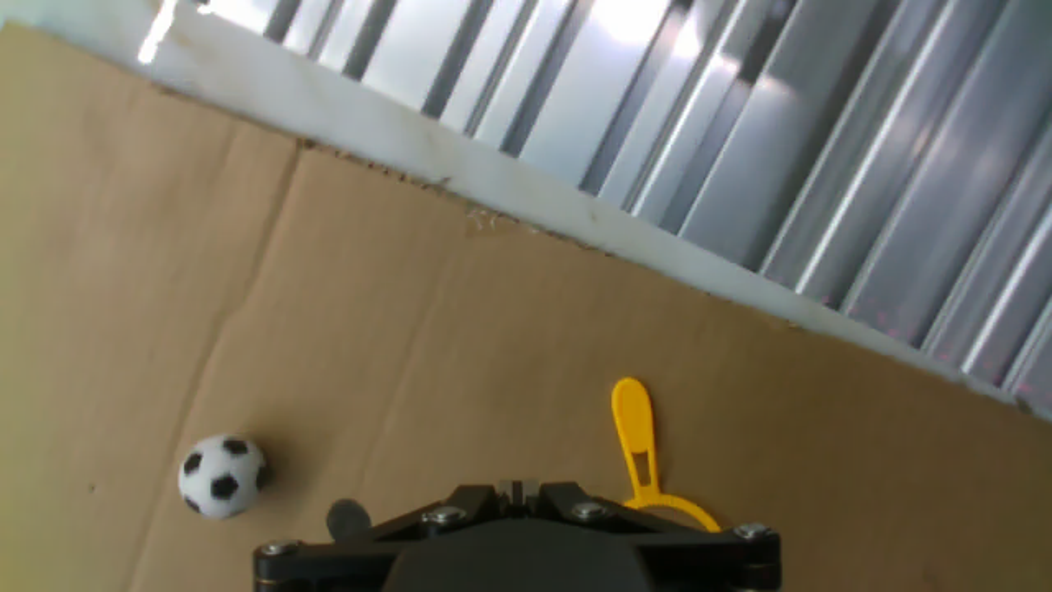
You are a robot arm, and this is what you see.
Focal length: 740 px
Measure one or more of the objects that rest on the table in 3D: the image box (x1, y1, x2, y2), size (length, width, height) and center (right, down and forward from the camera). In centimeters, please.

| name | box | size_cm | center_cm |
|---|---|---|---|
| small soccer ball | [178, 436, 270, 520] | [3.3, 3.2, 2.7] | [-12.9, 7.7, 32.7] |

